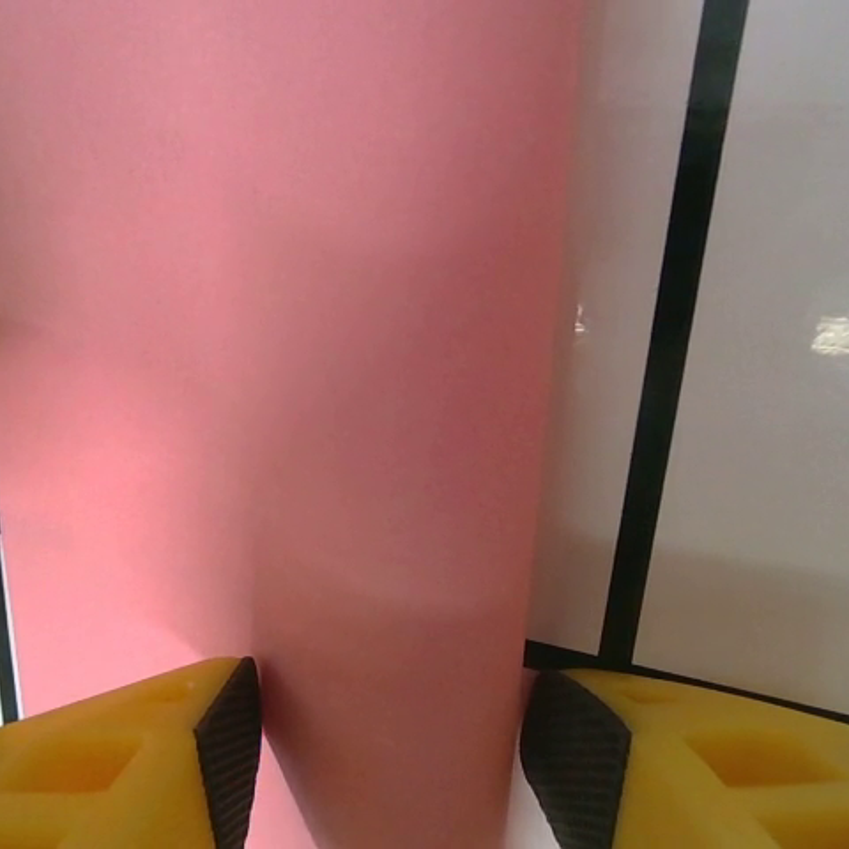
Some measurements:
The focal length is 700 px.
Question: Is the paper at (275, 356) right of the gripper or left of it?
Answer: left

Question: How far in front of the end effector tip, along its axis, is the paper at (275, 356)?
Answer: roughly 10 mm

